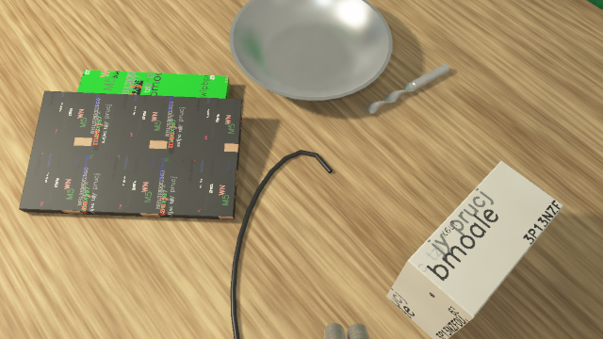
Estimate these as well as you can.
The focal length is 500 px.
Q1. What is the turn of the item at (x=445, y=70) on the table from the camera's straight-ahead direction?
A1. Approx. 53°.

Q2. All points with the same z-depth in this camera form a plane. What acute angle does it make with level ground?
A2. Approx. 31°.

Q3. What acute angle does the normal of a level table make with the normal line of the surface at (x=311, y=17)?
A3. Approx. 29°.

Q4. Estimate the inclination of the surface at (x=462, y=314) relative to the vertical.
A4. Approx. 1°.

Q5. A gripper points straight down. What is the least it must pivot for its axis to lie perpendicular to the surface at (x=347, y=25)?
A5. Approx. 33°.

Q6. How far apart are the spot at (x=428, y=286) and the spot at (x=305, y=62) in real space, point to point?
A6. Approx. 22.7 centimetres.

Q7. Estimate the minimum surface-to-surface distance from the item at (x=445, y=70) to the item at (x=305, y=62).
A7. Approx. 1.6 centimetres.

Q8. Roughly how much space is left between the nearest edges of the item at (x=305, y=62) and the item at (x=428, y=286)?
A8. Approx. 11.5 centimetres.

